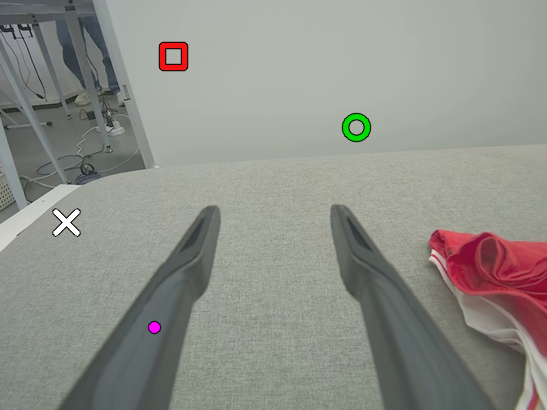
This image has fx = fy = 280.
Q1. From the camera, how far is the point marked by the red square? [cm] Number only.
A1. 59.6

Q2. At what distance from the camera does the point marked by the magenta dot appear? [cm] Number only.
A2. 6.1

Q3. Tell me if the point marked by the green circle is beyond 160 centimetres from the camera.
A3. No.

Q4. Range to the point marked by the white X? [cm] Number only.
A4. 36.1

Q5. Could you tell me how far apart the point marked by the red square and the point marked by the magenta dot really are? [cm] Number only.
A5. 67.4

